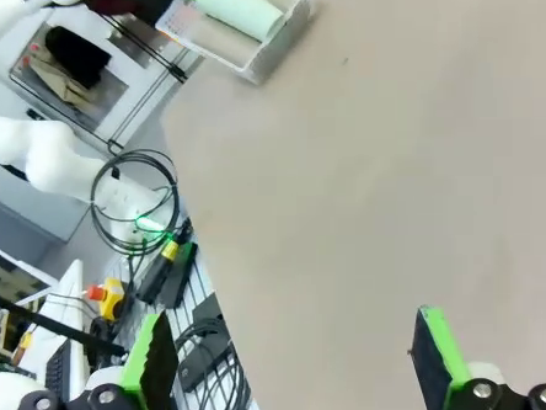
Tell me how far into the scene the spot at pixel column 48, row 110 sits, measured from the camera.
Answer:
The camera is 3845mm from the spot at pixel column 48, row 110.
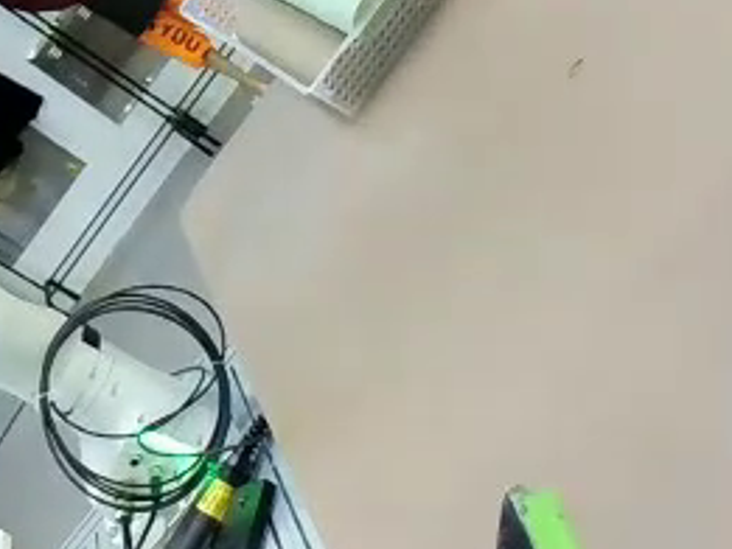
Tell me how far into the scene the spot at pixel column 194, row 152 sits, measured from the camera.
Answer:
The camera is 4329mm from the spot at pixel column 194, row 152.
